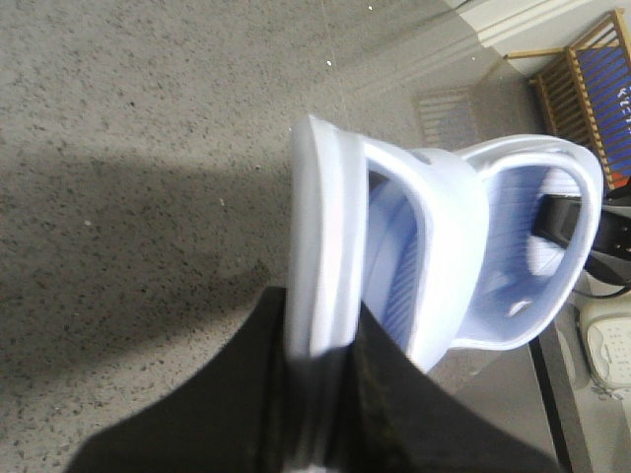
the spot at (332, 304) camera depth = 10.3 centimetres
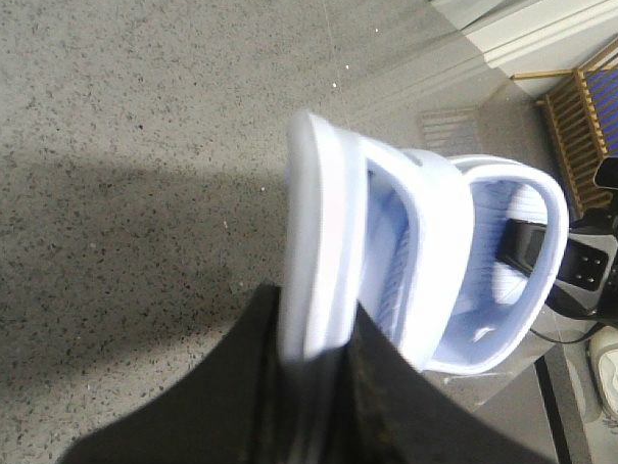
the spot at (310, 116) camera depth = 11.3 centimetres
